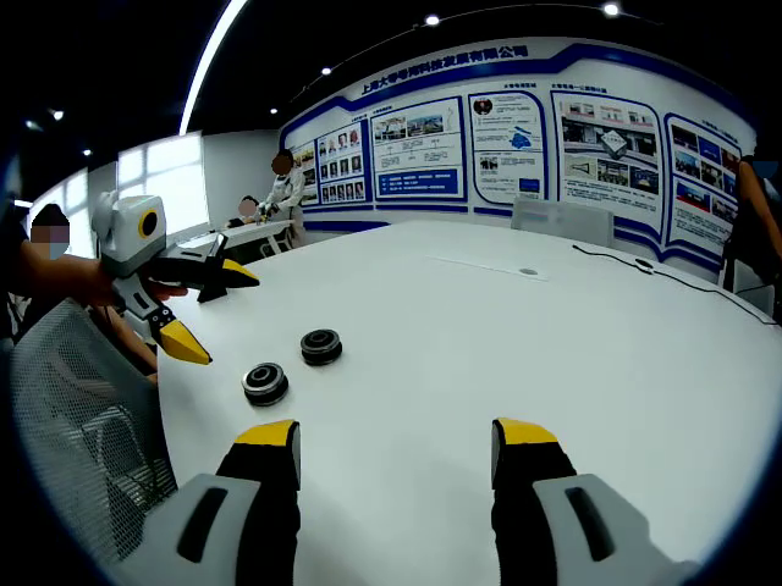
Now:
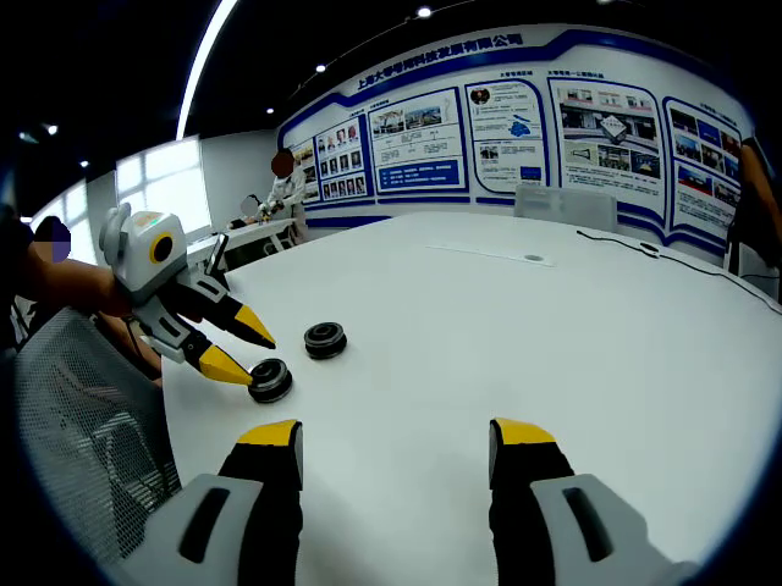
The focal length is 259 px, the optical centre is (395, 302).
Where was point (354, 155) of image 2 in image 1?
[355, 160]
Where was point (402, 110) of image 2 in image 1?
[405, 117]
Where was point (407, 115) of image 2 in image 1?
[409, 122]
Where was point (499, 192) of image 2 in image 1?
[497, 203]
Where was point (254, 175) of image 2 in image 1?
[255, 174]
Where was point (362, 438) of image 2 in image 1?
[357, 445]
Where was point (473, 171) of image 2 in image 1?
[472, 181]
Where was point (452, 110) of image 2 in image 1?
[454, 119]
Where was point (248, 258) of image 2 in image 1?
[245, 258]
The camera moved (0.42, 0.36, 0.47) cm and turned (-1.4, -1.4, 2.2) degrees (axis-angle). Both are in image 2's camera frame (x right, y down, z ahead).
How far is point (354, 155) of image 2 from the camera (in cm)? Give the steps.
Match in image 1: (355, 160)
Lens distortion: too large to triangulate
Depth by eye ≈ 280.2 cm
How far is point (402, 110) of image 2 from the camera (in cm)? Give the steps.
Match in image 1: (405, 117)
Lens distortion: too large to triangulate
Depth by eye ≈ 213.8 cm
